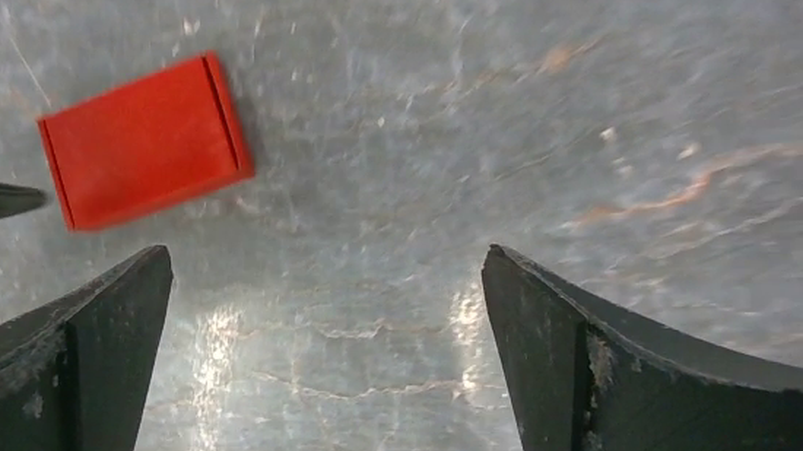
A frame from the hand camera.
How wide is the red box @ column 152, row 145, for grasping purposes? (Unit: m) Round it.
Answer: 0.08 m.
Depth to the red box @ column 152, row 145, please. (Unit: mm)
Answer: 367 mm.
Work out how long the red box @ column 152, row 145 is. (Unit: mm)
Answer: 131 mm.
